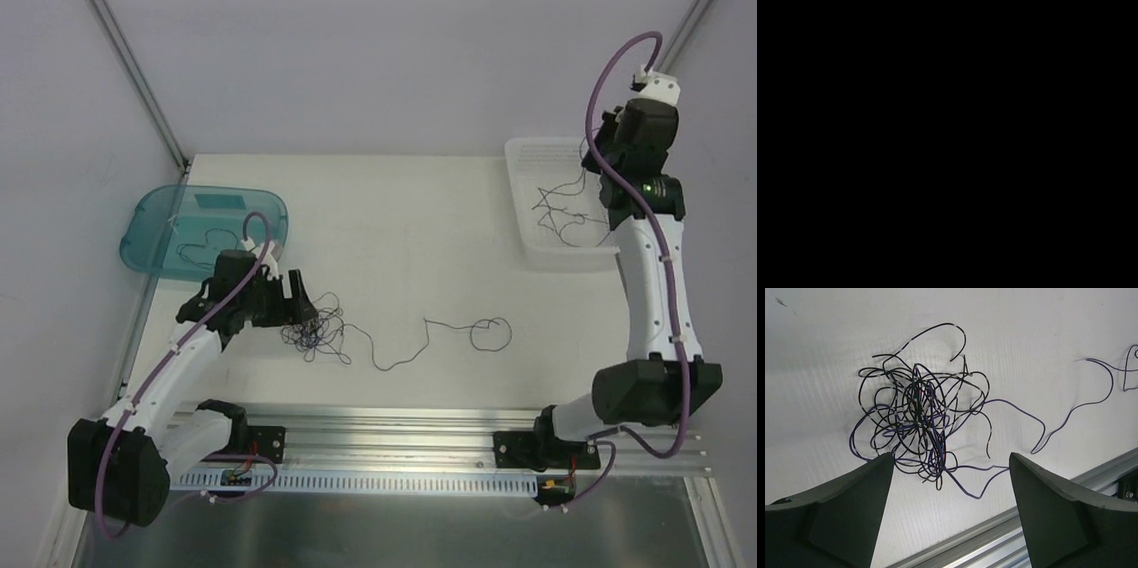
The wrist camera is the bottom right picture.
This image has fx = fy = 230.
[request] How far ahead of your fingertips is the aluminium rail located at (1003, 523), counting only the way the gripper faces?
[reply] ~1.1 in
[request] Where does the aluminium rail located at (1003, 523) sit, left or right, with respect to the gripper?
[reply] right
